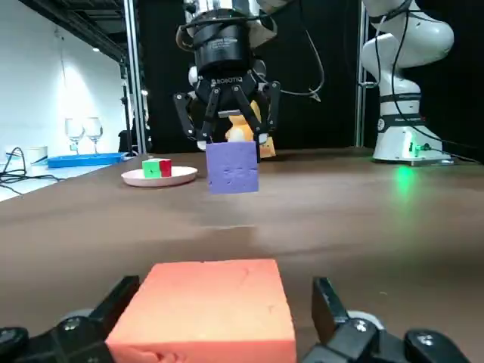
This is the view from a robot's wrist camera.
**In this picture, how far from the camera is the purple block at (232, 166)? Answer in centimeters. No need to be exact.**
roughly 32 centimeters

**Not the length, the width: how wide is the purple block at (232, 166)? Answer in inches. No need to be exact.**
roughly 2 inches

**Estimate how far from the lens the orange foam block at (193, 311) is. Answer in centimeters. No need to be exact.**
roughly 11 centimeters

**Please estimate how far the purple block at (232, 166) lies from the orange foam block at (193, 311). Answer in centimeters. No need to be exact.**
roughly 22 centimeters

